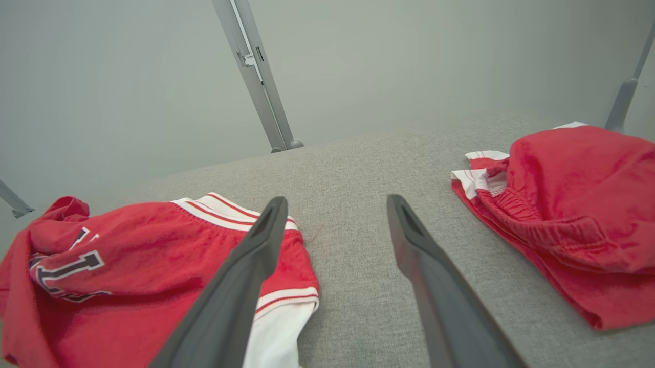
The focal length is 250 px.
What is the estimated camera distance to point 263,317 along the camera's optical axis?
16.5cm

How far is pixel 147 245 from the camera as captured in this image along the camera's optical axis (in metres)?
0.184

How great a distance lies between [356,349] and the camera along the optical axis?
15.8cm

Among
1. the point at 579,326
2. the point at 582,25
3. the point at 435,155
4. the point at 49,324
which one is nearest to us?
the point at 579,326

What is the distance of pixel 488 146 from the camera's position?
30.1 cm

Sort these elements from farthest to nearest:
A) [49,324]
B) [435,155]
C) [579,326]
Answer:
1. [435,155]
2. [49,324]
3. [579,326]

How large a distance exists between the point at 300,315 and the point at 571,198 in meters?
0.204

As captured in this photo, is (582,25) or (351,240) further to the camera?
(582,25)

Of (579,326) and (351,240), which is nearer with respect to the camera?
(579,326)

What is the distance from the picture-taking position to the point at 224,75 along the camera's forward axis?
64.3 centimetres

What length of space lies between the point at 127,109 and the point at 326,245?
77.0 cm

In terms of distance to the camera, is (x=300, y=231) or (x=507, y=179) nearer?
(x=507, y=179)

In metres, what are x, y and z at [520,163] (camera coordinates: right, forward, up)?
(0.160, 0.204, 0.017)

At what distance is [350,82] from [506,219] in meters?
0.568

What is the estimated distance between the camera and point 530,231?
15.1 cm

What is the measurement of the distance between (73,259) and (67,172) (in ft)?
3.091

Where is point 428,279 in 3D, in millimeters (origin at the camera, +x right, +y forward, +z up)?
(29, 72, -27)

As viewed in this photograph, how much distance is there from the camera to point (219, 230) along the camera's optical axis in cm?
20.6

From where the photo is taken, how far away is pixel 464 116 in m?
0.399

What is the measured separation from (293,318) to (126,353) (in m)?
0.114

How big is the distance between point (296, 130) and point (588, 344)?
0.696 metres

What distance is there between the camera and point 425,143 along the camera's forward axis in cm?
34.0

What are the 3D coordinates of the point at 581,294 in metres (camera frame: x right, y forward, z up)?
(0.150, 0.140, -0.065)
